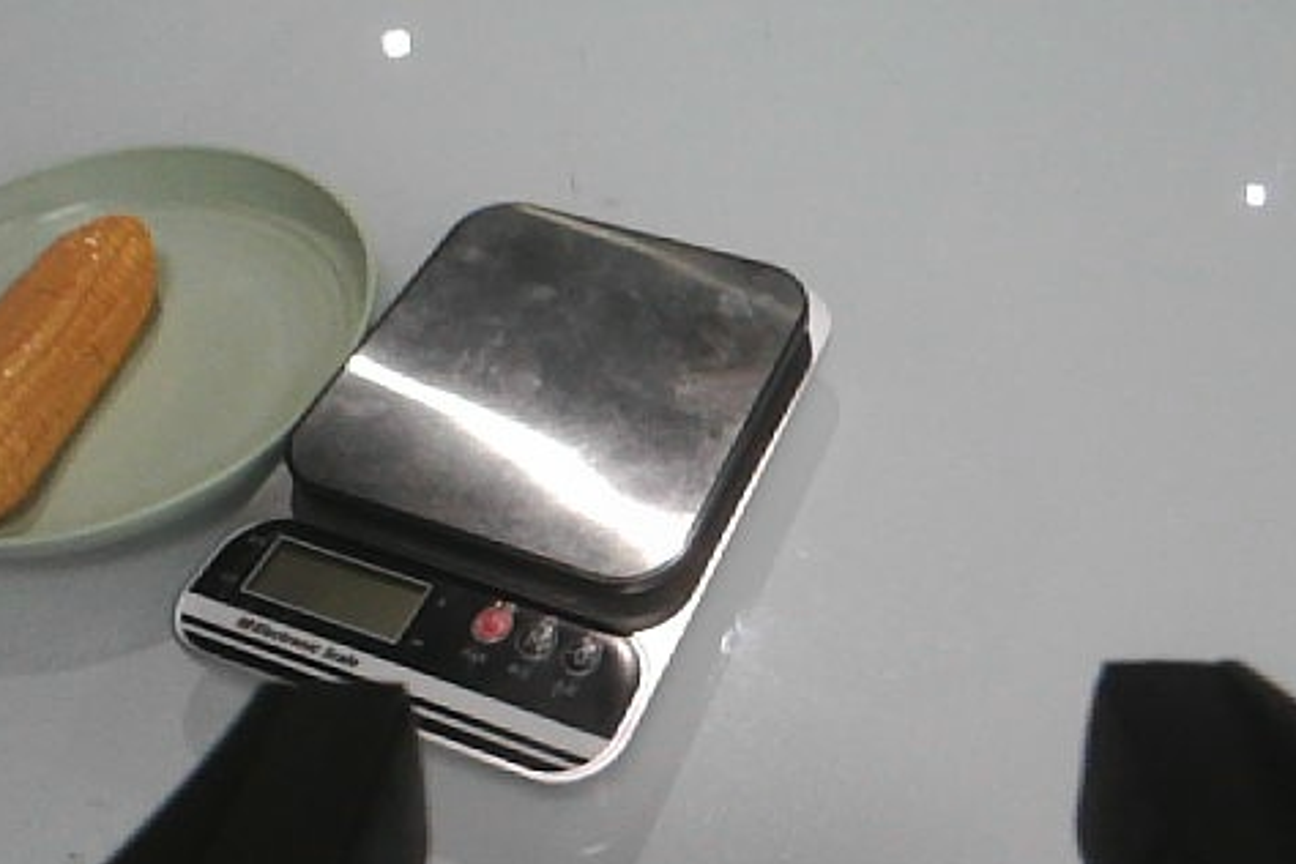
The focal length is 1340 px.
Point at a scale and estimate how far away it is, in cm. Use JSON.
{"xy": [526, 468], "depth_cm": 41.5}
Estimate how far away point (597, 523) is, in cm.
40.1
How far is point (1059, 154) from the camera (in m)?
0.585
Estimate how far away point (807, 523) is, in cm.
44.9
